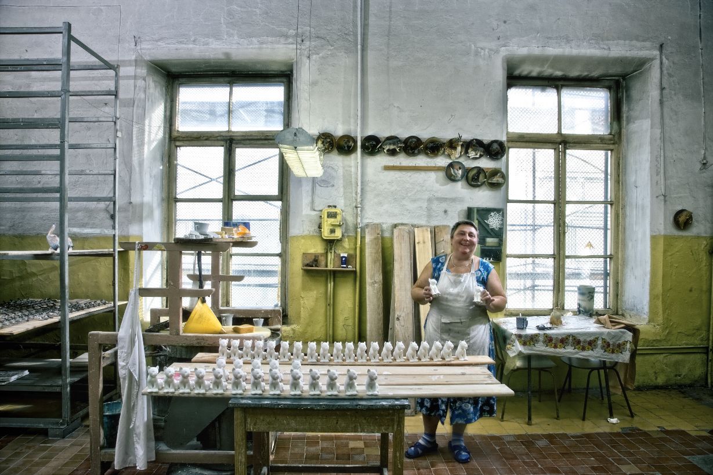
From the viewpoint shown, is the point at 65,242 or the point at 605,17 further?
the point at 605,17

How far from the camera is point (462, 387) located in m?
2.52

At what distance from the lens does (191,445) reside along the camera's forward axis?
3182mm

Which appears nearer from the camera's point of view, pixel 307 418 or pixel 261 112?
pixel 307 418

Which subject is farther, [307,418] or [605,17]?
[605,17]

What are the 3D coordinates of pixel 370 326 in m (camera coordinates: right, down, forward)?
(0.15, 0.94, 4.66)

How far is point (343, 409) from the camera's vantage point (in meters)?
2.41

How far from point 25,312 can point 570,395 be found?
18.5ft

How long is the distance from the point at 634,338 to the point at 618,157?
7.25 ft

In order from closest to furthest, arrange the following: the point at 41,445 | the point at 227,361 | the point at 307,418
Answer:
the point at 307,418, the point at 227,361, the point at 41,445

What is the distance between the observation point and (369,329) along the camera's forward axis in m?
4.65

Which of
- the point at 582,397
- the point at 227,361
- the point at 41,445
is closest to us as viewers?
the point at 227,361

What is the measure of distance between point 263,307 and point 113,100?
2.99 m

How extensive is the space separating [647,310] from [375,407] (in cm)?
419

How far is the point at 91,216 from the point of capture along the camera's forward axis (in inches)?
192

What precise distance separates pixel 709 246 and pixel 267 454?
5266 mm

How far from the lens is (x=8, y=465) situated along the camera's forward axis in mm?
3314

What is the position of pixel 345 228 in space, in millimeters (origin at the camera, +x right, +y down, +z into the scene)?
(-122, -103, 4867)

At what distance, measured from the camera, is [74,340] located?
4.92 meters

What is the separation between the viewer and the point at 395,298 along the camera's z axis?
15.0 ft

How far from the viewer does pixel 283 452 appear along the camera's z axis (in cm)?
357

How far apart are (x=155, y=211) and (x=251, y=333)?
2407 millimetres

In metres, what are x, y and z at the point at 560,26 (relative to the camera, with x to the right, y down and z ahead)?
(2.31, -2.38, 4.98)
